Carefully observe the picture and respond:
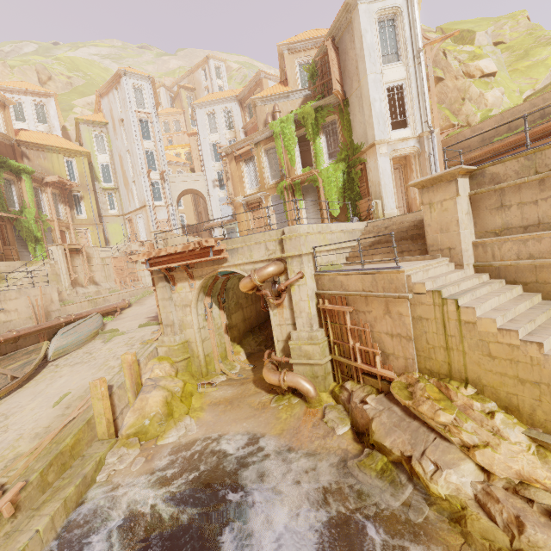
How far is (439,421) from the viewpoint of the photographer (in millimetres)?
6453

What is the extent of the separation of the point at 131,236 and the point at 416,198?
3410 cm

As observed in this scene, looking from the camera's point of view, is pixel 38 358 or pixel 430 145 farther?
pixel 430 145

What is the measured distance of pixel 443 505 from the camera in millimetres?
5645

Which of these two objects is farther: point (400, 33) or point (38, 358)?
point (400, 33)

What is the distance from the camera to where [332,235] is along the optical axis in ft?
38.2

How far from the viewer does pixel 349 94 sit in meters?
18.1

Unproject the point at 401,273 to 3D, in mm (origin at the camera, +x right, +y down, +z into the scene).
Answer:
(3382, -58, 7387)

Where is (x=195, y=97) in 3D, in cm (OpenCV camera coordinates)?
(-1708, -3773, 5847)

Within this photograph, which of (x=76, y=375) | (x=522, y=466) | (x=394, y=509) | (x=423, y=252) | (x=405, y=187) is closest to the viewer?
(x=522, y=466)

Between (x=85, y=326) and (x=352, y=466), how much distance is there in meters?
15.8

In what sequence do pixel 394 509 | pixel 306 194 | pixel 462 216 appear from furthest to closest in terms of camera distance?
pixel 306 194 → pixel 462 216 → pixel 394 509

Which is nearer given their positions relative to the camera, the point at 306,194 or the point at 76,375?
the point at 76,375

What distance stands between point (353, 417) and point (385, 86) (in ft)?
58.7

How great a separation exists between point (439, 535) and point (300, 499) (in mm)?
3036

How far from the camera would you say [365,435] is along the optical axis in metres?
7.88

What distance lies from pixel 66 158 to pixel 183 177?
1278 centimetres

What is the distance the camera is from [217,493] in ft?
25.4

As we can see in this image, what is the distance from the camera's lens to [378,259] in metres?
10.6

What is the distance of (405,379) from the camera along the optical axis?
7.77 m

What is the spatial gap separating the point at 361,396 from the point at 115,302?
21197 millimetres

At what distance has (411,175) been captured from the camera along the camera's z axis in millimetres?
18031

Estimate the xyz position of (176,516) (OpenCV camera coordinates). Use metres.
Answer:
(-2.60, 6.30, 7.21)
